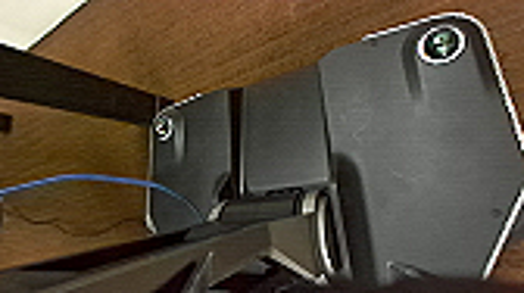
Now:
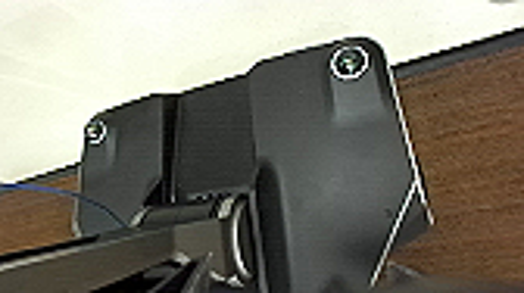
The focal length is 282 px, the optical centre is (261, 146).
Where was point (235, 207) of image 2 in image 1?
[318, 204]
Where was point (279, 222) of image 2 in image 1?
[363, 220]
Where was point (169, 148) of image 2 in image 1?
[237, 143]
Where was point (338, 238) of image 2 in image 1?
[433, 238]
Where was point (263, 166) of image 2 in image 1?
[341, 161]
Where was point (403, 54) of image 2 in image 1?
hidden
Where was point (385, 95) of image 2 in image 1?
[486, 79]
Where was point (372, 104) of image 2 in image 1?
[470, 90]
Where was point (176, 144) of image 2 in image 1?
[243, 139]
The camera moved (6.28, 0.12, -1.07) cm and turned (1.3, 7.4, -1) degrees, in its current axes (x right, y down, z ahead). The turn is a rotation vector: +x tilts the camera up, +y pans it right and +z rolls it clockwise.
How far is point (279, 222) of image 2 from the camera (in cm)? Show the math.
In image 1: (363, 220)
Lens distortion: small
Without the rotation = (363, 220) rotated by (-1.3, -7.4, 1) degrees = (323, 225)
Parallax in x = 323 - 279 = 44 px
Pixels from centre = 323 - 261 = 62 px
Depth = (focal length * move right - pixels from centre * move ahead) / parallax = (282 * 6.28 - 62 * (-1.07)) / 44 = (1770.96 - (-66.34)) / 44 = 1837.3 / 44 = 41.8 cm
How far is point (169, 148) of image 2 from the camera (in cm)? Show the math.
In image 1: (237, 143)
Lens distortion: small
Without the rotation = (237, 143) rotated by (-1.3, -7.4, 1) degrees = (200, 149)
Parallax in x = 200 - 169 = 31 px
Pixels from centre = 200 - 261 = -61 px
Depth = (focal length * move right - pixels from centre * move ahead) / parallax = (282 * 6.28 - (-61) * (-1.07)) / 31 = (1770.96 - 65.27) / 31 = 1705.69 / 31 = 55.0 cm
